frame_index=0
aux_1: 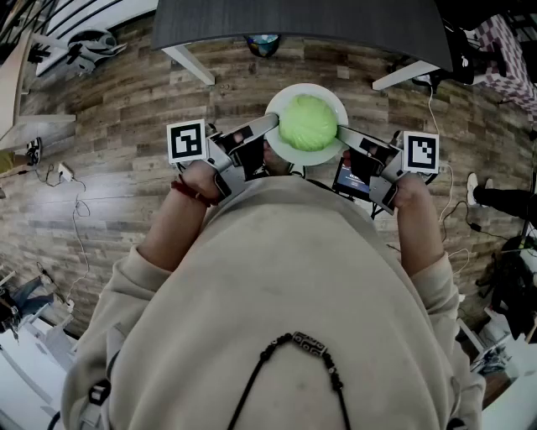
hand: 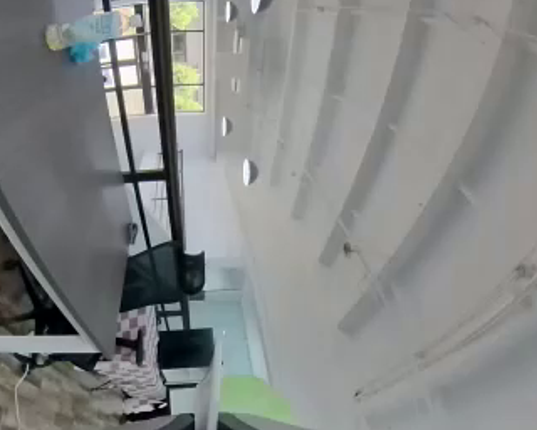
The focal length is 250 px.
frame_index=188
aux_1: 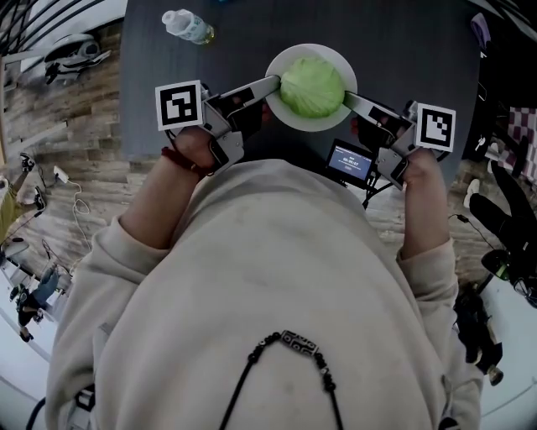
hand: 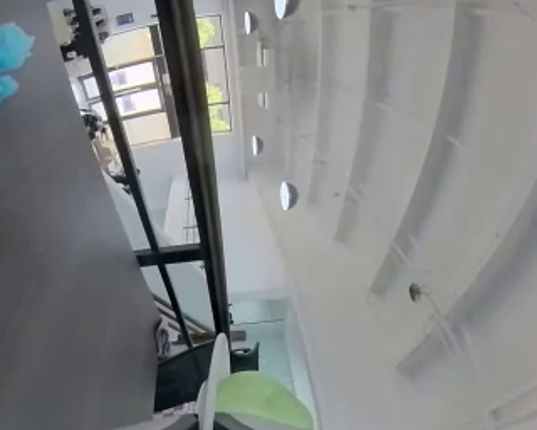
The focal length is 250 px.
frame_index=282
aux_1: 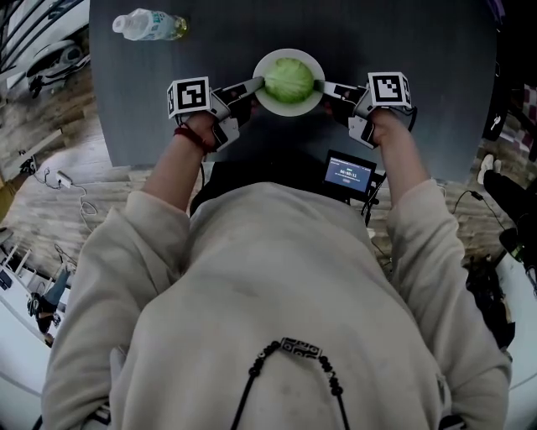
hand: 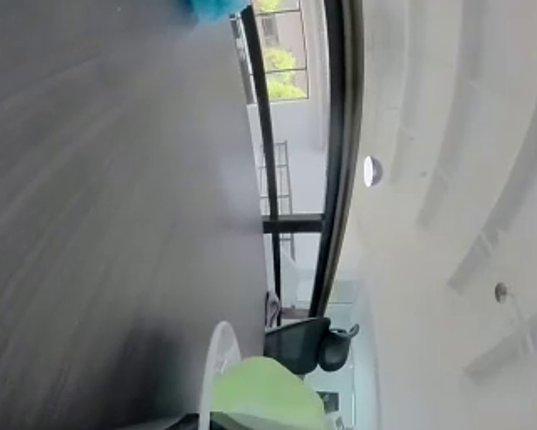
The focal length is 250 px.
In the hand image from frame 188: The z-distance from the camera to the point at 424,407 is 2.614 meters.
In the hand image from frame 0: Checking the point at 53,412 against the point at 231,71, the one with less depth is the point at 53,412.
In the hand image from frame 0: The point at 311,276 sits 4.815 meters from the camera.
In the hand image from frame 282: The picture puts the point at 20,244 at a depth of 0.051 meters.
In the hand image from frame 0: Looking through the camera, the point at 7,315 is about 0.795 meters away.
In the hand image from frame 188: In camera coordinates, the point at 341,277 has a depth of 4.692 meters.
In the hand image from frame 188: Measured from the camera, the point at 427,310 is 3.062 meters away.
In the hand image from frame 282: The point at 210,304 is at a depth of 0.231 meters.
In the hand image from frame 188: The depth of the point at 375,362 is 3.552 meters.
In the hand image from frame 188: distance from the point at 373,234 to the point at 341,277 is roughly 1.009 meters
